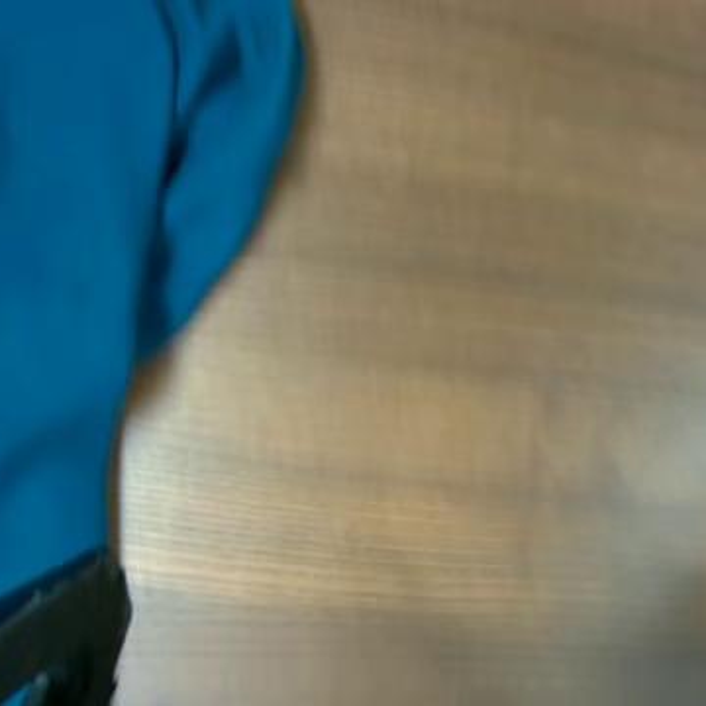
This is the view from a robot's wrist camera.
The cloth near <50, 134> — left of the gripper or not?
yes
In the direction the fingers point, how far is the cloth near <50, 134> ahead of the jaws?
about 7 in
